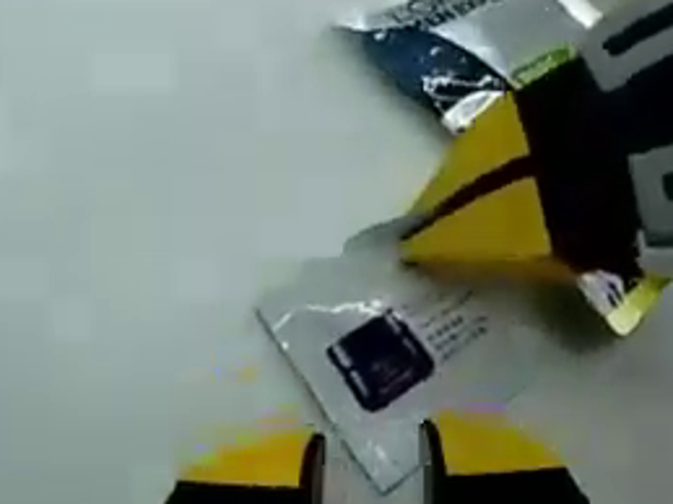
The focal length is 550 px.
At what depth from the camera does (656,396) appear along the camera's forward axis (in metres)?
0.148

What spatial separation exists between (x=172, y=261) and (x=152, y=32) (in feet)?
0.330

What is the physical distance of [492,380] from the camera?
14.8 centimetres

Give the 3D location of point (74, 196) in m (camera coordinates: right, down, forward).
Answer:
(-0.085, -0.016, 0.164)

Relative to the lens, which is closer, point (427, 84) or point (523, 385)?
point (523, 385)

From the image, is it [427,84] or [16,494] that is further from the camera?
[427,84]

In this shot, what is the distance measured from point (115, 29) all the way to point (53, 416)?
150 millimetres

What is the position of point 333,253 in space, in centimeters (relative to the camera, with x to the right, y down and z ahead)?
(-0.1, 0.0, 16.2)

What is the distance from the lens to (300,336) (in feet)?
0.495

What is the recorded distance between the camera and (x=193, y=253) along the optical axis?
0.159 m

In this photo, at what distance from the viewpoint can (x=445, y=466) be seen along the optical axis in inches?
3.72

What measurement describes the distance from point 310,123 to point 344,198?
0.031 metres

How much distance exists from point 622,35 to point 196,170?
0.133 m

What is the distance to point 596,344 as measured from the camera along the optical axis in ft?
0.507

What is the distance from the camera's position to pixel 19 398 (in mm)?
135

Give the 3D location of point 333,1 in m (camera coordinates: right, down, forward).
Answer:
(-0.002, -0.104, 0.212)

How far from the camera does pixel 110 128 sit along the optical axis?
176mm

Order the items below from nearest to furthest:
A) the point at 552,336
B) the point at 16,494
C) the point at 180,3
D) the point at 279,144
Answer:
the point at 16,494
the point at 552,336
the point at 279,144
the point at 180,3

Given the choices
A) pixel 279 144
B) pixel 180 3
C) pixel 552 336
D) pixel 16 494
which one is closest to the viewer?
pixel 16 494

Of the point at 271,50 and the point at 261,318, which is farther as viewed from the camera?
the point at 271,50

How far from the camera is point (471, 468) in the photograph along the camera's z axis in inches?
3.65

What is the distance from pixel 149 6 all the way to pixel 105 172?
8.4cm

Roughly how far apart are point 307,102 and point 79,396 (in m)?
0.122
